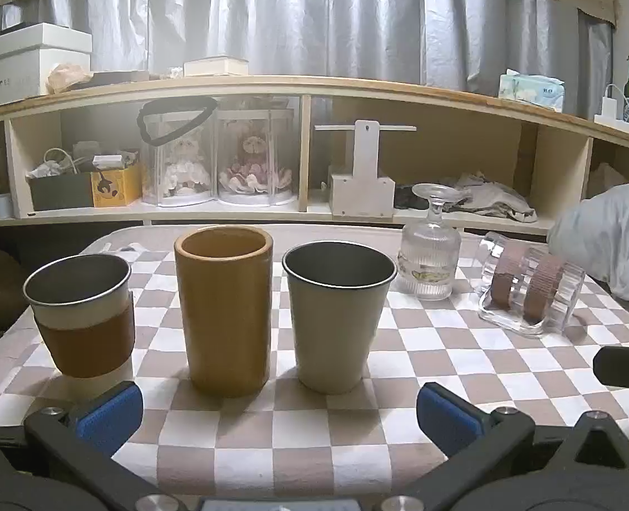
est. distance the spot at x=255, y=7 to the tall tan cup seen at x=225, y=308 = 98.3 centimetres.
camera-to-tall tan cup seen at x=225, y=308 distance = 27.8 centimetres.
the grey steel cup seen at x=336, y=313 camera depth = 28.1 centimetres.
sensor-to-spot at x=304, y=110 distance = 79.5 centimetres.
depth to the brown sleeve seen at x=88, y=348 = 25.3 centimetres.
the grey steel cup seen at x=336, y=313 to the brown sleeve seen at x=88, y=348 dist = 17.5 centimetres.
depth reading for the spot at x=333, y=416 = 29.6 centimetres.
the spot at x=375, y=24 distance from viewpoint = 100.9 centimetres.
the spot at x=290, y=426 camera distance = 28.4 centimetres.
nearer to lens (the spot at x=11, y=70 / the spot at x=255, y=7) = The spot at x=11, y=70.
